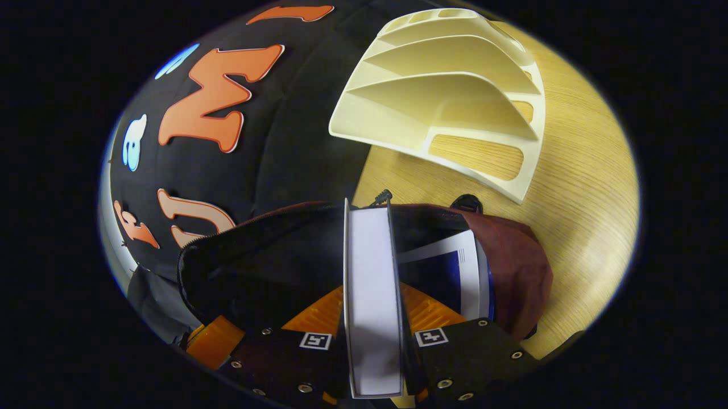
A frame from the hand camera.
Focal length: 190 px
How far is the spot at pixel column 327, row 74 from me, looking through this camera?

It's 35.0 centimeters away.

Which is the far one, the spot at pixel column 267, row 168 or the spot at pixel column 388, row 266?

The spot at pixel column 267, row 168 is further.

Need depth of the spot at pixel column 261, row 158 from the camera.

Roughly 39.8 centimeters.

closest to cam between the spot at pixel column 387, row 308 and the spot at pixel column 435, row 336?

The spot at pixel column 435, row 336 sits closer.

What's the z-distance of the spot at pixel column 228, row 161 from the camera?

35.1 centimeters.

